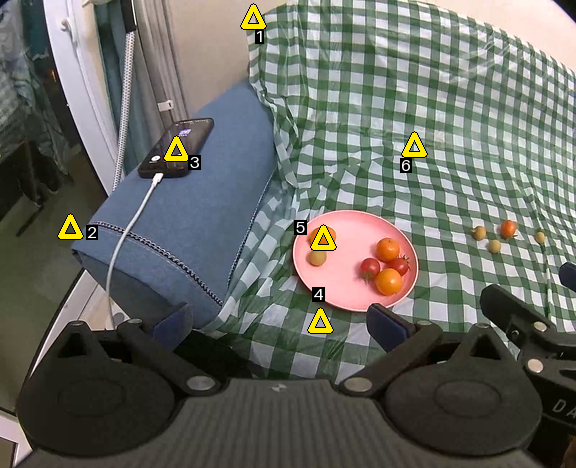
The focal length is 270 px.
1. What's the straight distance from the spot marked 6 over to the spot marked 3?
58.7 cm
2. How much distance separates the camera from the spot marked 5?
41.6 cm
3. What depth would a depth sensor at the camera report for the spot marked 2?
85.3 cm
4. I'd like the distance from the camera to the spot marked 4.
34.5 cm
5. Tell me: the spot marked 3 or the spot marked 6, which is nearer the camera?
the spot marked 3
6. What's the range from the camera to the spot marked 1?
66.1 cm
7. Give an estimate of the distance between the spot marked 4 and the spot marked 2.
106.2 cm
